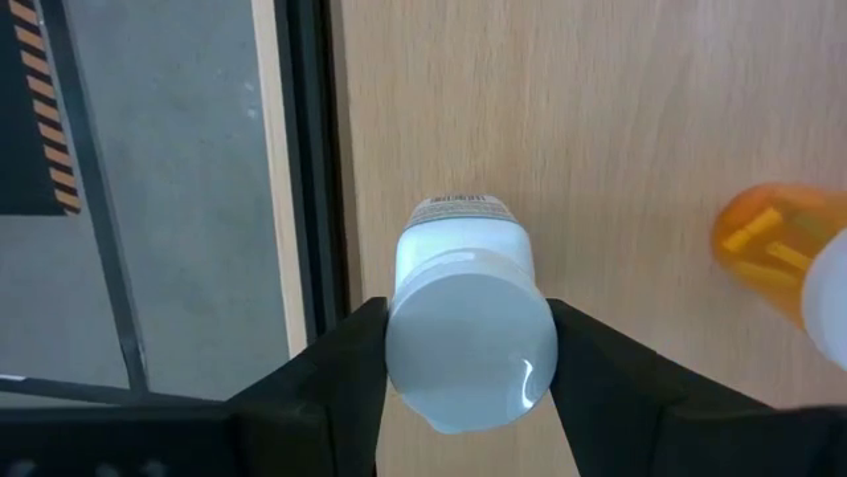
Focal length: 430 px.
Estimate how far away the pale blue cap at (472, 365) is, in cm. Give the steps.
Physical size ≈ 4.0 cm
Endpoints: (464, 251), (477, 429)
Size in the image = √((477 − 464)² + (429 − 251)²) = 178 px
Distance from the camera = focal length × physical size / size in the image = 430 × 4.0 / 178 = 9.7 cm
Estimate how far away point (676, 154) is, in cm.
15.4
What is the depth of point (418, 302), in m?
0.089
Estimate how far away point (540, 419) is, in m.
0.189
